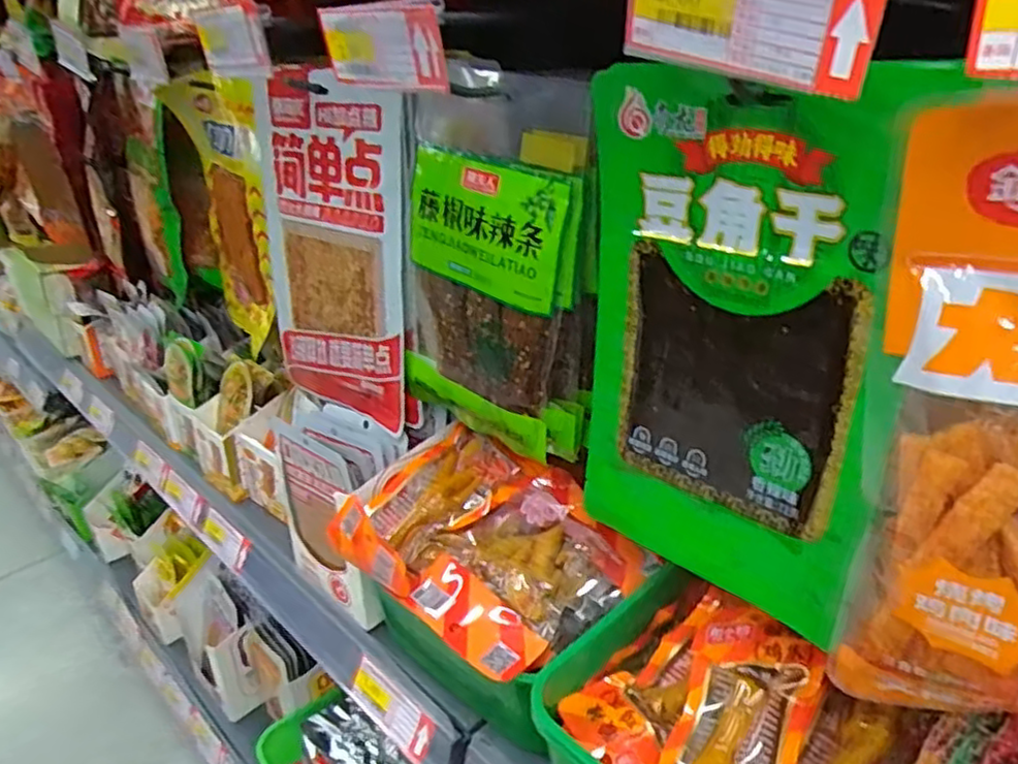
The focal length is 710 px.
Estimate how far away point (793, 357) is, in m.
0.342
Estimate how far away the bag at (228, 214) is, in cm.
68.1
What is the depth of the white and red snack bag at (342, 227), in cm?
56.7
